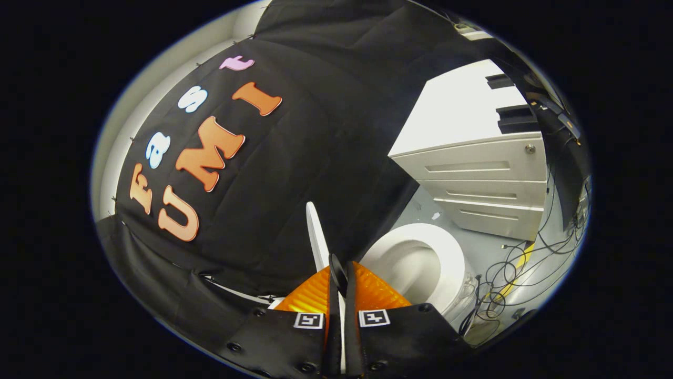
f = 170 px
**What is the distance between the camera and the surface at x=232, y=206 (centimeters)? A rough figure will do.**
Somewhere near 82 cm.

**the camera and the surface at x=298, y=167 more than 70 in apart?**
no

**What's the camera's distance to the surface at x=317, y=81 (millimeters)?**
It's roughly 827 mm from the lens.

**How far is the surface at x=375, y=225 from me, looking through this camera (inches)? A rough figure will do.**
I'd say 46 in.

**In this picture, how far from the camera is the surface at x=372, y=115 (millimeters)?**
Around 978 mm.

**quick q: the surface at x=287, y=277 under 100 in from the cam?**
yes

